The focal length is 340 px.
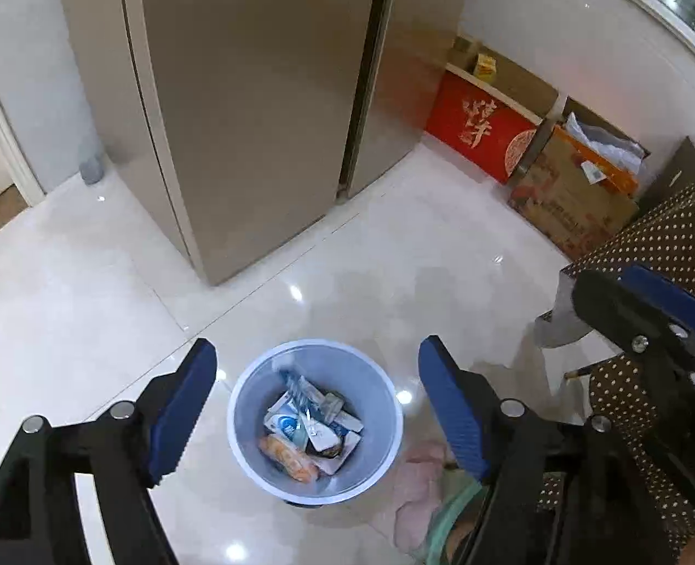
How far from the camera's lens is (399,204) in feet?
3.320

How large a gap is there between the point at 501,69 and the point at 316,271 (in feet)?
3.473

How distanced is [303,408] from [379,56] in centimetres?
71.1

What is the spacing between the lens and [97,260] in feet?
2.372

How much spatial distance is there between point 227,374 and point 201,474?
230 millimetres

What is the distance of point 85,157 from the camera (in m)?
0.835

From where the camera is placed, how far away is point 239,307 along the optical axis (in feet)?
2.475

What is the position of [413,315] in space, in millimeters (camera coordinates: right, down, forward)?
(165, 82, 829)

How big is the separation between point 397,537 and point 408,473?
0.148 metres

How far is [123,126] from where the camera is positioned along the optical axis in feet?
1.625

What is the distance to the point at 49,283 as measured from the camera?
2.150 feet

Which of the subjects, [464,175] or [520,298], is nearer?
[520,298]

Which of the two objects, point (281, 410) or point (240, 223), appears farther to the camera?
point (240, 223)

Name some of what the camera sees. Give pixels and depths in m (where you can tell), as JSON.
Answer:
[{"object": "blue sachet", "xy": [296, 391], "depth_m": 0.589}, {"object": "waste bin", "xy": [249, 456]}]

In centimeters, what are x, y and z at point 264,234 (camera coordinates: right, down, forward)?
(-18.8, -10.9, 74.7)

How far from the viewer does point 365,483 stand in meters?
0.402

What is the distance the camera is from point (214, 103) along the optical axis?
0.395 meters

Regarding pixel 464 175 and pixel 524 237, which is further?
pixel 464 175
